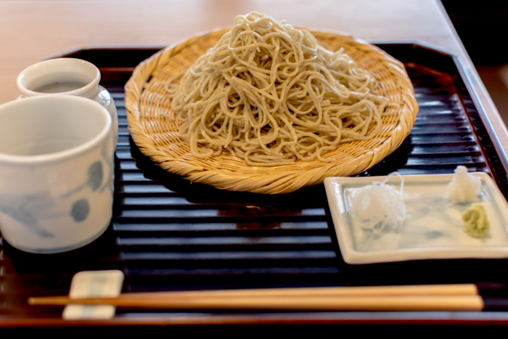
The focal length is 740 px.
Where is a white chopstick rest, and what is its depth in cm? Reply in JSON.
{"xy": [93, 290], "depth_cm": 40.7}
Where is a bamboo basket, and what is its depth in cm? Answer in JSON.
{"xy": [234, 168], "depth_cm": 49.9}
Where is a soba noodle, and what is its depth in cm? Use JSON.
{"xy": [274, 97], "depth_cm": 51.7}
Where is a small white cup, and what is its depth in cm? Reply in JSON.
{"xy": [67, 83], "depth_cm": 49.4}
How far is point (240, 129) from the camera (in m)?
0.53
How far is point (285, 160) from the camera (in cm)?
50.8
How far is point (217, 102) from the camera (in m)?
0.53
